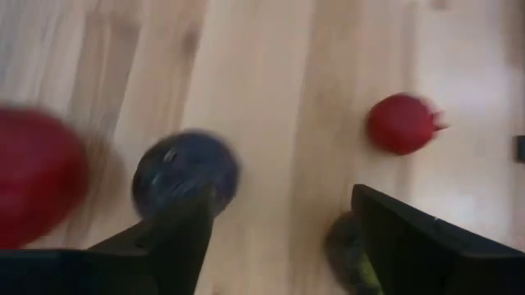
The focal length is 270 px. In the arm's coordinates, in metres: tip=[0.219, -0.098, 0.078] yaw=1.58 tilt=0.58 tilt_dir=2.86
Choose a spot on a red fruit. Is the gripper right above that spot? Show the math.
Red fruit: pixel (33, 176)
Spot straight below the gripper: (255, 200)
Gap right in the picture ~ -0.118 m
Gap up in the picture ~ 0.011 m
Picture right, in the arm's axes = (cos(yaw), sin(yaw)) = (cos(1.58), sin(1.58)) = (-0.009, 1.000)
Picture up, in the arm's axes = (-sin(yaw), cos(yaw)) = (-1.000, -0.009)
Move = gap right * picture right + gap up * picture up = -0.118 * (-0.009, 1.000) + 0.011 * (-1.000, -0.009) = (-0.010, -0.118) m
Goal = tip + move = (0.219, -0.098) + (-0.010, -0.118) = (0.209, -0.216) m
Length of the move = sqrt((-0.010)**2 + (-0.118)**2) = 0.118 m
Lined up (within 0.02 m)? 0.118 >= 0.02, so no
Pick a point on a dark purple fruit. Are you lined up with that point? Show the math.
Dark purple fruit: pixel (187, 172)
Spot straight below the gripper: (255, 200)
Gap right in the picture ~ -0.046 m
Gap up in the picture ~ 0.014 m
Picture right, in the arm's axes = (cos(yaw), sin(yaw)) = (cos(1.58), sin(1.58)) = (-0.009, 1.000)
Picture up, in the arm's axes = (-sin(yaw), cos(yaw)) = (-1.000, -0.009)
Move = gap right * picture right + gap up * picture up = -0.046 * (-0.009, 1.000) + 0.014 * (-1.000, -0.009) = (-0.014, -0.046) m
Goal = tip + move = (0.219, -0.098) + (-0.014, -0.046) = (0.205, -0.144) m
Length of the move = sqrt((-0.014)**2 + (-0.046)**2) = 0.048 m
Lined up (within 0.02 m)? 0.048 >= 0.02, so no
